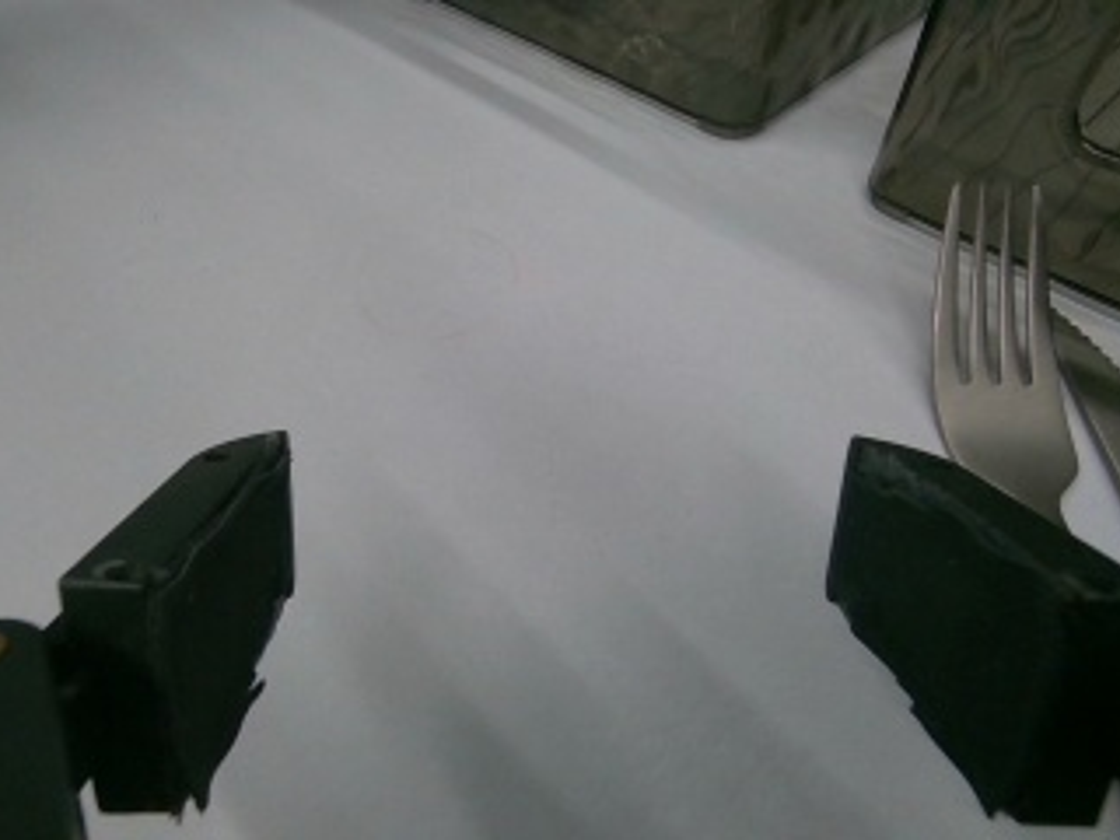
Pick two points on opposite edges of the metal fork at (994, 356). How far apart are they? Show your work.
True span ~ 2.4 cm
Endpoints: (934, 365), (1052, 349)
Apparent span = sqrt((1052 - 934)**2 + (365 - 349)**2) = 119 px
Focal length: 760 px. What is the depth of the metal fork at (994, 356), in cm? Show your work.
Distance = focal length * true span / apparent span = 760 * 2.4 / 119 = 15.3 cm
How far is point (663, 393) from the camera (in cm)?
15.7
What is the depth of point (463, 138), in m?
0.219
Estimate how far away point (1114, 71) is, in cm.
13.8
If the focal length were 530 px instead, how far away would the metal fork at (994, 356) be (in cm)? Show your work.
Distance = focal length * true span / apparent span = 530 * 2.4 / 119 = 10.7 cm
